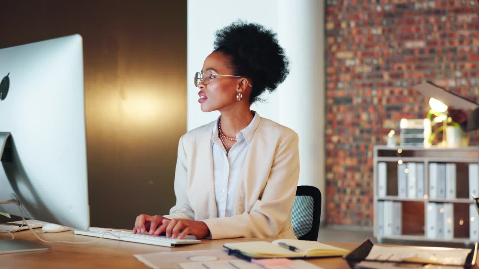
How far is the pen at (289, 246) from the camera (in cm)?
108.8
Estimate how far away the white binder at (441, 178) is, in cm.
441.4
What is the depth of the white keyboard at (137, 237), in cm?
126.3
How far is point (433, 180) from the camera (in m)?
4.430
